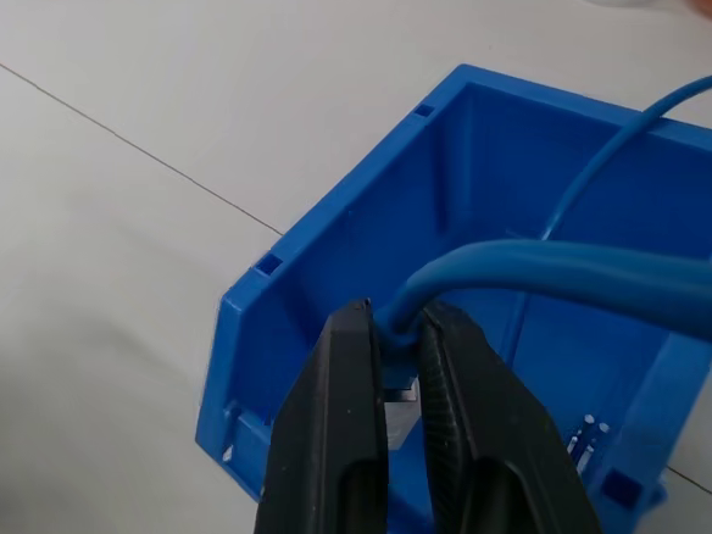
> From the viewpoint of this shot, is the point at (213, 243) under 54 centimetres away?
Yes.
> whats closer to the camera the point at (446, 324) or the point at (705, 496)
Reply in plain English.
Of the two, the point at (446, 324) and the point at (705, 496), the one nearest the camera is the point at (446, 324).
> Could you figure out which of the point at (312, 295) and the point at (407, 394) is farther away? Reply in plain English.
Of the point at (312, 295) and the point at (407, 394), the more distant from the viewpoint is the point at (312, 295).
> Distance, the point at (446, 324) to the point at (705, 496)? In cm, please. Reply in plain English.
The distance from the point at (446, 324) to the point at (705, 496) is 16.3 centimetres.
> please estimate depth for the point at (420, 118)
In cm, please. Reply in plain English.
From where the picture was taken, the point at (420, 118) is about 19.3 centimetres away.
> what is distance of the point at (341, 232) to the camera
In cm, please. Reply in plain English.
By my estimate, the point at (341, 232) is 17.5 centimetres from the camera.
> Estimate the true distance between the point at (341, 232) and the point at (213, 243). In cm, please. Reply in plain English.
The direct distance between the point at (341, 232) and the point at (213, 243) works out to 15.3 centimetres.
